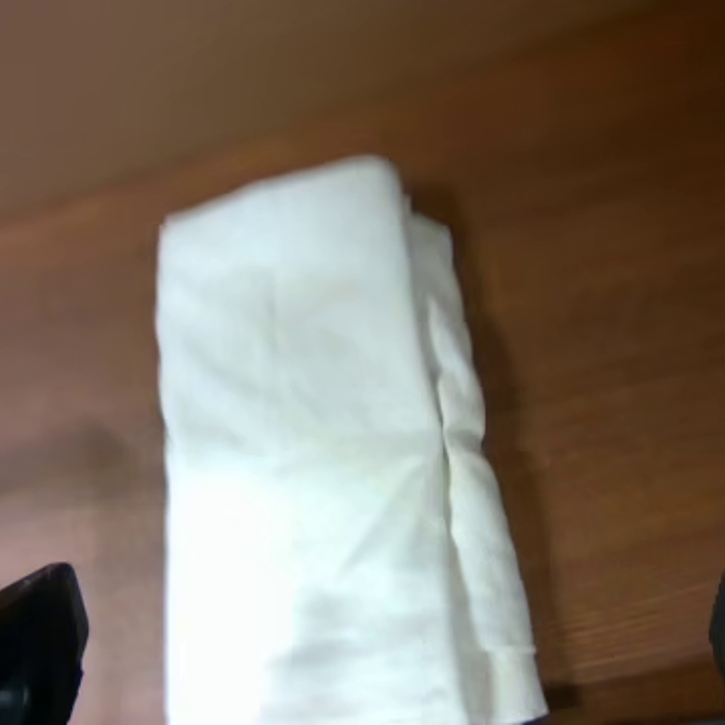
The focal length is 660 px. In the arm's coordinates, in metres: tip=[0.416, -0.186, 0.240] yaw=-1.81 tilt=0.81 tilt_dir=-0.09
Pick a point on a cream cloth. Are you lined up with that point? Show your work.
Cream cloth: pixel (347, 611)
Spot straight below the gripper: (488, 612)
Error right in the picture: about -0.065 m
Error up in the picture: about 0.000 m
Picture right, in the arm's axes = (cos(yaw), sin(yaw)) = (cos(-1.81), sin(-1.81)) = (-0.237, -0.972)
Picture up, in the arm's axes = (-sin(yaw), cos(yaw)) = (0.972, -0.237)
Move = error right * picture right + error up * picture up = -0.065 * (-0.237, -0.972) + 0.000 * (0.972, -0.237) = (0.015, 0.063) m
Goal = tip + move = (0.416, -0.186) + (0.015, 0.063) = (0.431, -0.123) m
Distance to move = sqrt(0.015^2 + 0.063^2) = 0.065 m
Lined up (within 0.02 m)? 0.065 >= 0.02, so no
